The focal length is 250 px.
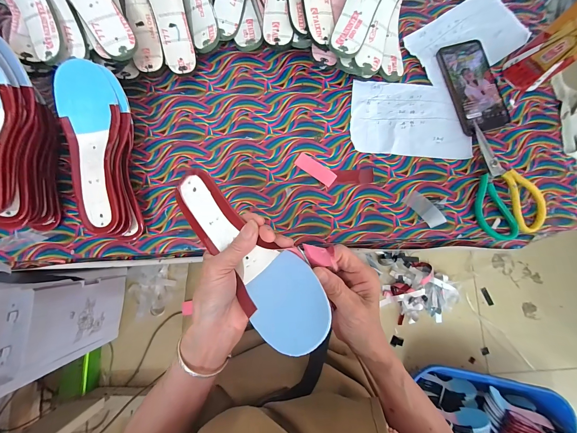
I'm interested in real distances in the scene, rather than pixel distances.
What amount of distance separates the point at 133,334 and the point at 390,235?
1.142 m

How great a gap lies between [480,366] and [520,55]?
1185 mm

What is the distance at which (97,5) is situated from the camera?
0.346 m

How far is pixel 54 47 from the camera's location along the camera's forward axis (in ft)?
1.127

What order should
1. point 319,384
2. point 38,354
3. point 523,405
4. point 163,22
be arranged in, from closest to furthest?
point 319,384, point 163,22, point 38,354, point 523,405

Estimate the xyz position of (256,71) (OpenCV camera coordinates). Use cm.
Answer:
(-5.6, -25.4, 43.6)

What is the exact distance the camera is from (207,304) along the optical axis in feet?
0.784

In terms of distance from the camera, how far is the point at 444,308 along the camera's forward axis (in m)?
1.031

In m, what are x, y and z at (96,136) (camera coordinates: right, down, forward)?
(-0.282, -0.117, 0.365)

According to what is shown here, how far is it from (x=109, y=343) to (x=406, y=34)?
1.400 metres

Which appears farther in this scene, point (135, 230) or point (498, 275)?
point (498, 275)

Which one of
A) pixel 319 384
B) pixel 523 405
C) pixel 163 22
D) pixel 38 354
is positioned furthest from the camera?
pixel 523 405

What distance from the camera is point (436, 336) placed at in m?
1.048

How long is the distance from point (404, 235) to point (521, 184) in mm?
205

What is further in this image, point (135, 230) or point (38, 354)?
point (38, 354)

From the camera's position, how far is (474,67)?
1.399 ft

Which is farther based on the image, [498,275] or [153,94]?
[498,275]

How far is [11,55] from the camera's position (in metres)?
0.328

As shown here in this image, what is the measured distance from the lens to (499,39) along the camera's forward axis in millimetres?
447

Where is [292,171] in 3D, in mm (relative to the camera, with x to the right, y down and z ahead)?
(7, -74, 411)

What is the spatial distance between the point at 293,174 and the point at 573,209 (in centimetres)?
46.4

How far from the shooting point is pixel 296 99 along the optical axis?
428mm

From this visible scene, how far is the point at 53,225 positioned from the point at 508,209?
2.367ft
